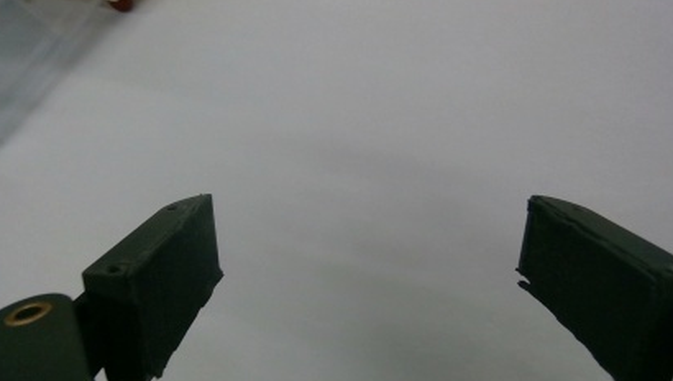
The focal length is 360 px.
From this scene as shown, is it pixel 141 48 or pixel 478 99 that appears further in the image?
pixel 141 48

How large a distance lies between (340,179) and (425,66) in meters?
0.100

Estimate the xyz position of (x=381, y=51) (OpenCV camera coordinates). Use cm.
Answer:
(3.0, -9.1, 23.3)

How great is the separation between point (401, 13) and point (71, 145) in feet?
0.746

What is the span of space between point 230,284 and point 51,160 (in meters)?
0.132

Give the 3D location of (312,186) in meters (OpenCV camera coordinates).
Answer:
(-0.012, -0.002, 0.181)

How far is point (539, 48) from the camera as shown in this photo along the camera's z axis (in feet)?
0.747

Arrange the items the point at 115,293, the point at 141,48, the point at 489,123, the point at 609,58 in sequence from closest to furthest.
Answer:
1. the point at 115,293
2. the point at 489,123
3. the point at 609,58
4. the point at 141,48

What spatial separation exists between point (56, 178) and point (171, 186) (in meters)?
0.065

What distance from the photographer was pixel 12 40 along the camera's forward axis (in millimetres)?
255

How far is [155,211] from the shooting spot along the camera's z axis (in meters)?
0.176

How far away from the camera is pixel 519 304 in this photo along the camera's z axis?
0.479ft

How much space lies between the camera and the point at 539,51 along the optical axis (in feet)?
0.743

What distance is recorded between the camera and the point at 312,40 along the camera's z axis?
0.794 feet

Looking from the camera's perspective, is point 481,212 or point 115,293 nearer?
point 115,293

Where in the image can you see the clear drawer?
(33, 48)

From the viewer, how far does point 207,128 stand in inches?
8.04

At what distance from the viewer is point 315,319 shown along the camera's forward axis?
147 millimetres
